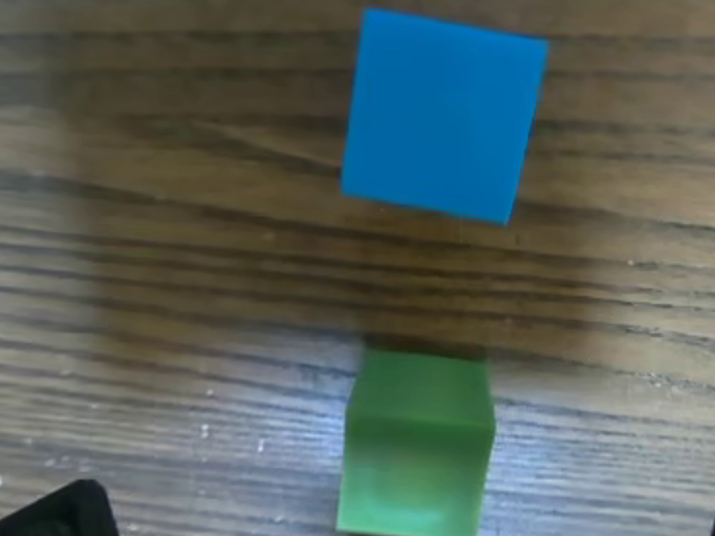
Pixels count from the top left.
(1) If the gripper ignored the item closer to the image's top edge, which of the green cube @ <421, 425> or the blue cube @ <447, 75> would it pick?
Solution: The green cube
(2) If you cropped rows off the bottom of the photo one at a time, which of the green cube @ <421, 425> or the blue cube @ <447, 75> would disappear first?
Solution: The green cube
